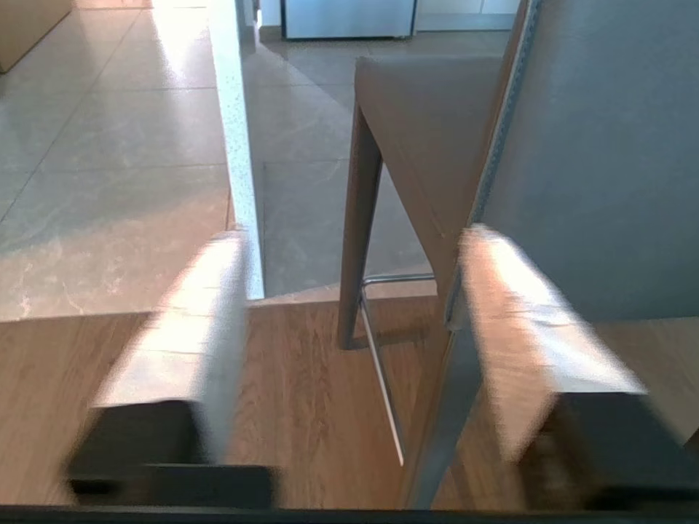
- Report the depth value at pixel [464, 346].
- 35.8 centimeters
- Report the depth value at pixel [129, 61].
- 207.6 centimeters
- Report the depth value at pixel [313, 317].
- 103.7 centimeters
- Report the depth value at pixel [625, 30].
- 20.6 centimeters
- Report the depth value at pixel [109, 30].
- 235.1 centimeters
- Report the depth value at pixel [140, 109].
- 173.2 centimeters
